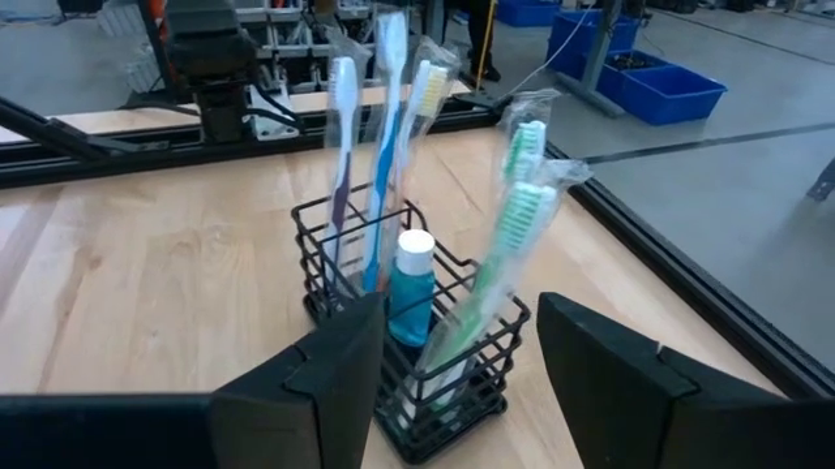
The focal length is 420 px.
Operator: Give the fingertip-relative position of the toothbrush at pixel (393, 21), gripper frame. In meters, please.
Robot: left by 0.025 m, then up by 0.085 m, then forward by 0.158 m
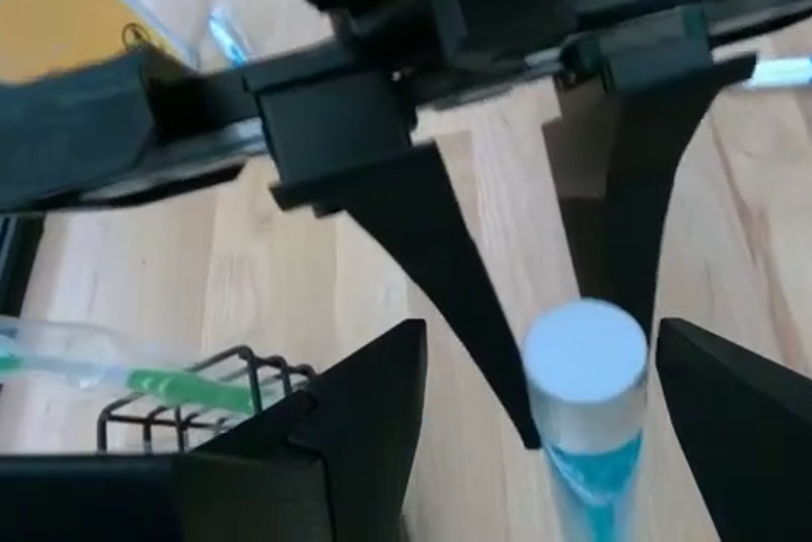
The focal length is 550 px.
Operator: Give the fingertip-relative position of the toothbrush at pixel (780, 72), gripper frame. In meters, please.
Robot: right by 0.151 m, then up by 0.039 m, then forward by 0.221 m
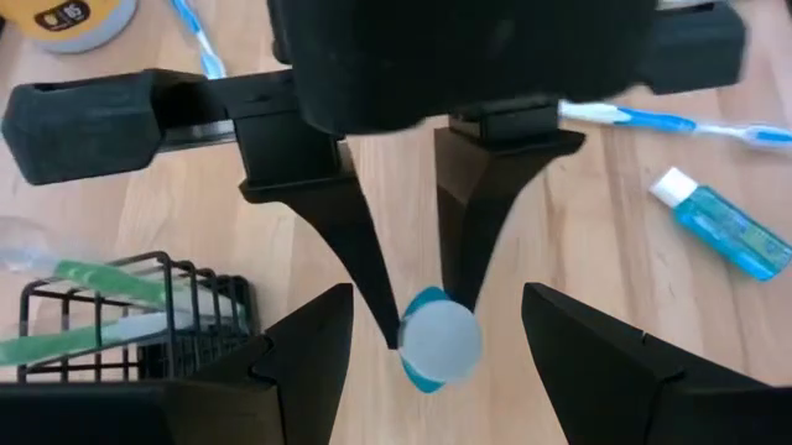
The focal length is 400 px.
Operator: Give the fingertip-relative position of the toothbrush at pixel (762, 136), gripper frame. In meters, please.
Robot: right by 0.253 m, then up by 0.019 m, then forward by 0.197 m
